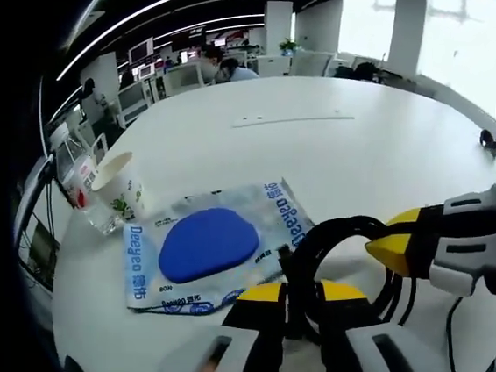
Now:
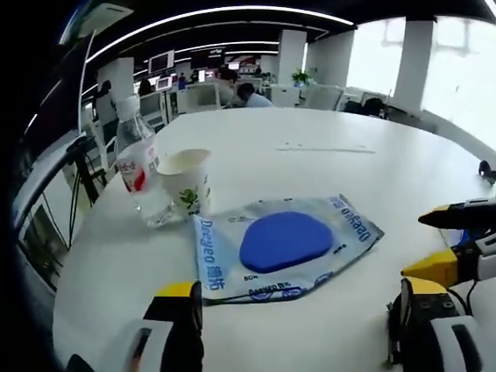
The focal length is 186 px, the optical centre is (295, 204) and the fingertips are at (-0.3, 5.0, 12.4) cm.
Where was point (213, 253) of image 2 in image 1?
[140, 260]
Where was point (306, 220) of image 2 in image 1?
[230, 218]
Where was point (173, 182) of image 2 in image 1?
[105, 193]
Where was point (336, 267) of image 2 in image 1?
[251, 282]
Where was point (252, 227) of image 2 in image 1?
[173, 231]
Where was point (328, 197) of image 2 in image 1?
[265, 184]
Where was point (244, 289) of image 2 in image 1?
[159, 300]
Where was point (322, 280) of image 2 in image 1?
[231, 297]
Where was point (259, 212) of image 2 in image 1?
[184, 211]
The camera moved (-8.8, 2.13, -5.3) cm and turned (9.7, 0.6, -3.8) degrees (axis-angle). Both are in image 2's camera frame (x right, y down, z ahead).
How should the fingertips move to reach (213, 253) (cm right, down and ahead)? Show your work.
Match in image 1: (140, 260)
Lens distortion: too large to triangulate
Depth ≈ 18.7 cm
Right of the camera ≈ -9.0 cm
Down from the camera ≈ 5.4 cm
Offset = (right, down, depth) − fingertips = (-9.0, 5.4, 18.7) − (-0.3, 5.0, 12.4) = (-8.7, 0.4, 6.3) cm
Between the fingers? no
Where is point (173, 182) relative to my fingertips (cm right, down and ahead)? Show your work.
Match in image 1: (105, 193)
Lens distortion: too large to triangulate
Depth ≈ 17.8 cm
Right of the camera ≈ -13.8 cm
Down from the camera ≈ -2.5 cm
Offset = (right, down, depth) − fingertips = (-13.8, -2.5, 17.8) − (-0.3, 5.0, 12.4) = (-13.5, -7.5, 5.4) cm
Between the fingers? no
